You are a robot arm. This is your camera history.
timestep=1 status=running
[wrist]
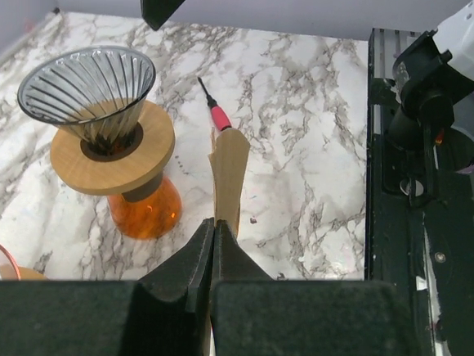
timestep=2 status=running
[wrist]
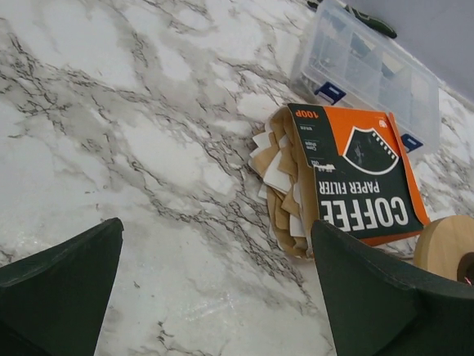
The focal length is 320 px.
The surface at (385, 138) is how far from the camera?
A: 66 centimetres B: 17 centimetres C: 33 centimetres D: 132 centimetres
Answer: C
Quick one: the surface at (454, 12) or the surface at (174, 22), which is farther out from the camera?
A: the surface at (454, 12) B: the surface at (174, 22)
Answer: A
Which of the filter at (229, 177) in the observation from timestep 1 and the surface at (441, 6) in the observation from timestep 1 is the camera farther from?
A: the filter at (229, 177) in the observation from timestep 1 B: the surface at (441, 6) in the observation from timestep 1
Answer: B
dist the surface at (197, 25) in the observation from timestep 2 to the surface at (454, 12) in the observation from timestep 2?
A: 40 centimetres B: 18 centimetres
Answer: A
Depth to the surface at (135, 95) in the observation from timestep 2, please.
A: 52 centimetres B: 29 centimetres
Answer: B
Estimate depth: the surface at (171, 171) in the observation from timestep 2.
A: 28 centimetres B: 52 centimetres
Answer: A
